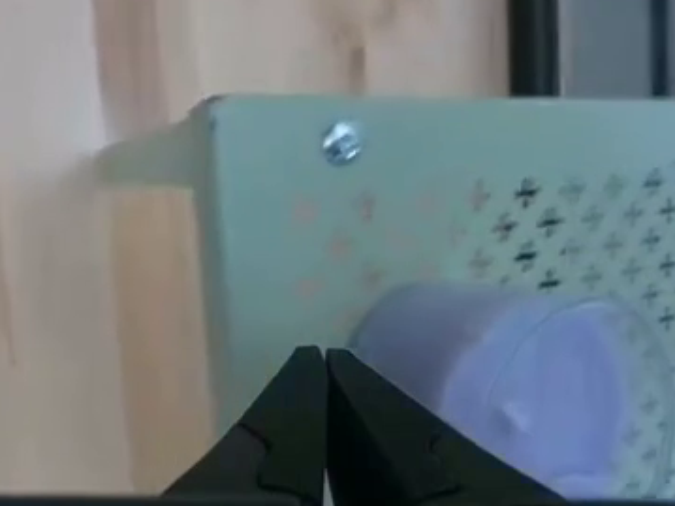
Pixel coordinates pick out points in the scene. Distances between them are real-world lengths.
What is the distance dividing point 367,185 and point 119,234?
155 mm

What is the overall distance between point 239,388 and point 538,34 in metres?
0.300

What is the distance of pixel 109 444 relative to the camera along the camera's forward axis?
25.4cm

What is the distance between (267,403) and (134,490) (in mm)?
214

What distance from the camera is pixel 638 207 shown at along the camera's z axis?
18.0 cm

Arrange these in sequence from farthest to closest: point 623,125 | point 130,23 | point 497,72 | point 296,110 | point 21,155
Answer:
point 497,72, point 130,23, point 21,155, point 623,125, point 296,110

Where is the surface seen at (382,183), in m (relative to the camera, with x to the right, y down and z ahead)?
(0.009, -0.015, 0.136)

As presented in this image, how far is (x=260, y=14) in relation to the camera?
28.3 cm

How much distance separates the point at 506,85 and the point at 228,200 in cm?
28.3

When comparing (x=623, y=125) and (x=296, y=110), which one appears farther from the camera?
(x=623, y=125)

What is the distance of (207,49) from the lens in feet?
0.888

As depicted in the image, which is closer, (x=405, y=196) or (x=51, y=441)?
(x=405, y=196)

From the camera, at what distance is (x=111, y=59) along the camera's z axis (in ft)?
0.819

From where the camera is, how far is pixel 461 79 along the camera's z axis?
0.345 metres

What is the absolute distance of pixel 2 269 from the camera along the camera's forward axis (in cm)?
23.0

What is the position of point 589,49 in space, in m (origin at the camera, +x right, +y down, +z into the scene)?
(0.146, -0.119, 0.381)

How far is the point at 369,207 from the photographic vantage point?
0.440 feet

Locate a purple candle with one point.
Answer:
(510, 388)
